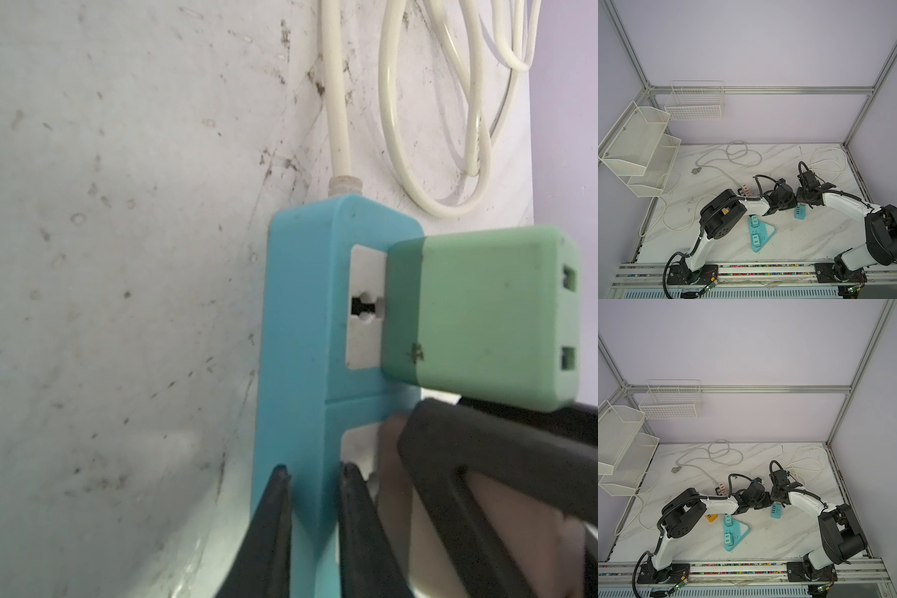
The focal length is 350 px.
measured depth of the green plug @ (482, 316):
0.088m
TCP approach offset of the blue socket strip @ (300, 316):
0.025m
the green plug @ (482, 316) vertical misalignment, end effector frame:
up by 0.042m
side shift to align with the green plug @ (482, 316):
right by 0.043m
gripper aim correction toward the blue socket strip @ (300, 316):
left by 0.004m and up by 0.036m
